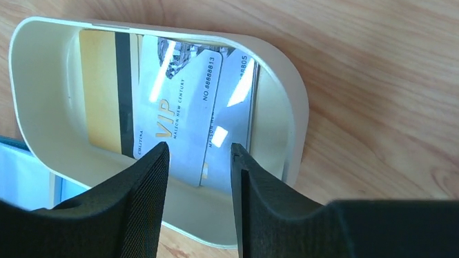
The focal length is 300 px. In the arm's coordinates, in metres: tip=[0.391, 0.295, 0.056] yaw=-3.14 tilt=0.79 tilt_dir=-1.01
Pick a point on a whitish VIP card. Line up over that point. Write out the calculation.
Whitish VIP card: at (179, 67)
Going straight down, the gripper lands at: (223, 137)
Gap right in the image ≈ -0.028 m
Gap up in the image ≈ 0.040 m
Image right, in the arm's axes = (cos(yaw), sin(yaw)) = (cos(-3.14), sin(-3.14)) = (-1.000, -0.002)
Image up, in the arm's axes = (-sin(yaw), cos(yaw)) = (0.002, -1.000)
Move = gap right * image right + gap up * image up = -0.028 * (-1.000, -0.002) + 0.040 * (0.002, -1.000) = (0.028, -0.040) m
Target = tip + move = (0.391, 0.295) + (0.028, -0.040) = (0.419, 0.255) m
Length of the move = sqrt(0.028^2 + (-0.040)^2) = 0.049 m
Lined up before moving (within 0.02 m)? 0.049 >= 0.02, so no
